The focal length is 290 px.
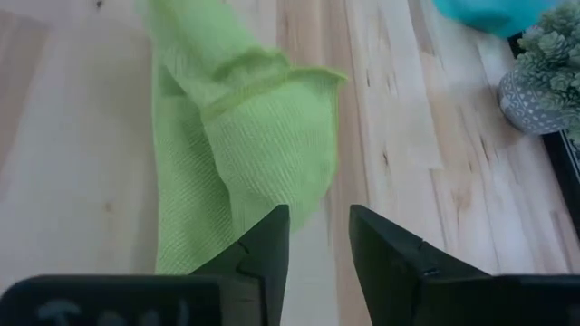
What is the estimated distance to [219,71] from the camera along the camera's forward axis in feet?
0.415

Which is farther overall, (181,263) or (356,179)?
(356,179)

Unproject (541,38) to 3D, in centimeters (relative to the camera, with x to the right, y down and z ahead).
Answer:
(25.7, -13.0, 29.9)

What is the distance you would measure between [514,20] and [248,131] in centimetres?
49.0

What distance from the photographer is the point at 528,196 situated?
337mm

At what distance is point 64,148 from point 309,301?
0.160 m

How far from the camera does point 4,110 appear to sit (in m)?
0.143

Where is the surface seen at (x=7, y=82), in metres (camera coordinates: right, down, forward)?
(-0.144, -0.041, 0.147)

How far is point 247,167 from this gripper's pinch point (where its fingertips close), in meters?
0.035

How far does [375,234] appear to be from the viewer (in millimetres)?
85

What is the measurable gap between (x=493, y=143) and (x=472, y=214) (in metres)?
0.113

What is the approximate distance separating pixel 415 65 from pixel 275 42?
0.560 ft

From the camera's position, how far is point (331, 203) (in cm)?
21.1

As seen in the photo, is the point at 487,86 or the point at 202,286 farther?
the point at 487,86

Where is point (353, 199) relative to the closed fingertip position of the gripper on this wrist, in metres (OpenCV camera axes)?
(0.036, 0.008, 0.112)

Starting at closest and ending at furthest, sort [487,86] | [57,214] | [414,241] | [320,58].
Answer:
1. [414,241]
2. [57,214]
3. [320,58]
4. [487,86]

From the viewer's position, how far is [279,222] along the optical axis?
8.7 cm

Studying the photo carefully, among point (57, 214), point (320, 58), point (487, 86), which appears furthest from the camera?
point (487, 86)

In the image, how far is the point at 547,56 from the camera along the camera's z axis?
11.73 inches

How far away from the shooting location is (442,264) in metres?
0.063

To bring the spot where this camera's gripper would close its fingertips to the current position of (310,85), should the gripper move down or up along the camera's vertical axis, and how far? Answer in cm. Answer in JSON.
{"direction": "up", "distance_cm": 5.3}

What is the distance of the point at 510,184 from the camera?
32.8 cm

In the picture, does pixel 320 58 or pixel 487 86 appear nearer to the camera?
pixel 320 58

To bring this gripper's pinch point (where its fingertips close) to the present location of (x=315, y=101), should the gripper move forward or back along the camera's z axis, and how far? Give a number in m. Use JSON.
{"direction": "forward", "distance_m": 0.022}

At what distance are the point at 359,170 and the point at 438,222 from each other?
8.9 centimetres

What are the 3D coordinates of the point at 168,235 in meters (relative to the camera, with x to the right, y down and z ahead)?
(-0.057, 0.033, 0.136)

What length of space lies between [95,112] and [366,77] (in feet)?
0.719
